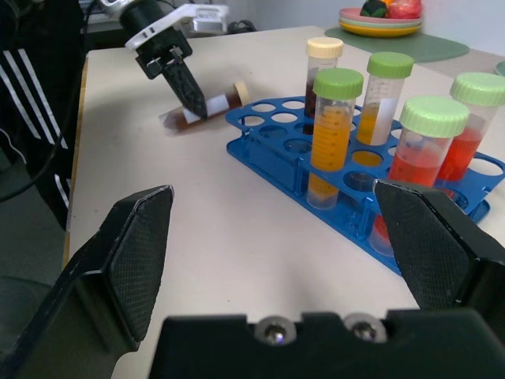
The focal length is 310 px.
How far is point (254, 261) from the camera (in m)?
0.235
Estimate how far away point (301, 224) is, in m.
0.266
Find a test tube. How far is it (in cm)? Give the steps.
Position in the image: (479, 90)
Opposite edges: (467, 167), (481, 72)
Size in pixels = √((481 − 467)² + (167 − 72)²) = 96 px
True size ≈ 6.6 cm
Distance from the camera = focal length × true size / size in pixels = 310 × 6.6 / 96 = 21.3 cm
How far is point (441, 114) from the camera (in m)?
0.165
